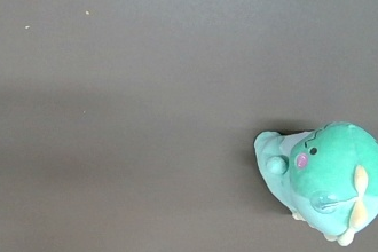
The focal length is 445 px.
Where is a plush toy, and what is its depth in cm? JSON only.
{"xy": [326, 179], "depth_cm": 45.4}
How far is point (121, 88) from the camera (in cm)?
60.6
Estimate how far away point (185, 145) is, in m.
0.62
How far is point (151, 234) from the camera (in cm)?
65.4
